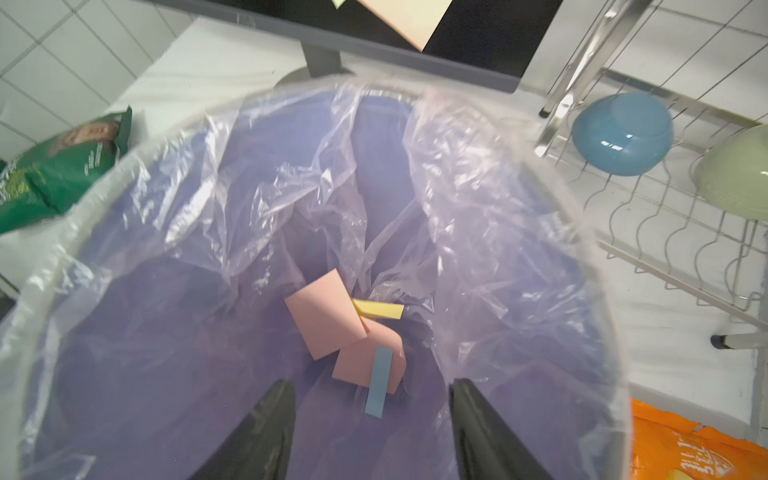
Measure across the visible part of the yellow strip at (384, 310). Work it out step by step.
Physical size ~ 5.0 cm
Edge pixels: (355, 307), (402, 313)
Size in pixels = sqrt((402 - 355)**2 + (313 - 307)**2) = 47 px
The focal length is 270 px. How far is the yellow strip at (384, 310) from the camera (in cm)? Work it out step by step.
Depth = focal length * physical size / size in pixels = 270 * 5.0 / 47 = 28.7 cm
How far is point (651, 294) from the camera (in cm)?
37.1
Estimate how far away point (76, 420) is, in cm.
12.0
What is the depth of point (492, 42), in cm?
24.9
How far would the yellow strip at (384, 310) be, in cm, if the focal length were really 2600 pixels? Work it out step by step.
Depth = focal length * physical size / size in pixels = 2600 * 5.0 / 47 = 276.6 cm
